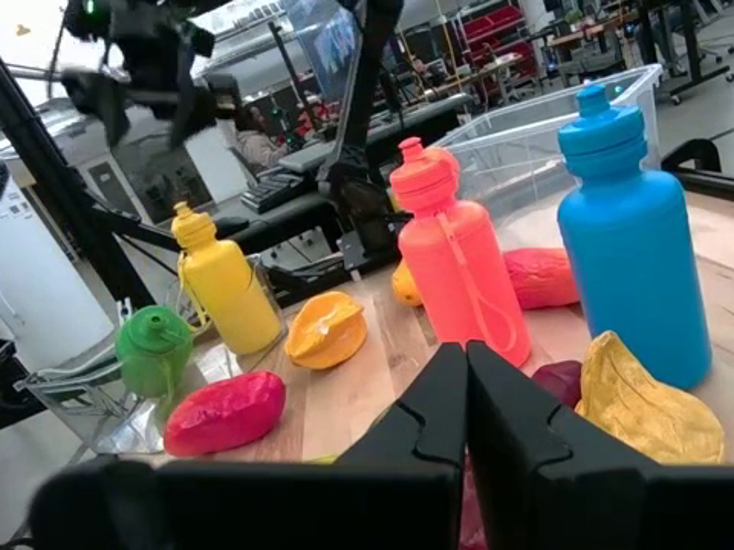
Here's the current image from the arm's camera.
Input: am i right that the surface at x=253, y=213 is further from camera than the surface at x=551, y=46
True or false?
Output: False.
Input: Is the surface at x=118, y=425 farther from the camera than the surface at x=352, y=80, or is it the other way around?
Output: surface at x=352, y=80
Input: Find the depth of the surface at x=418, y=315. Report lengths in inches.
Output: 22.2
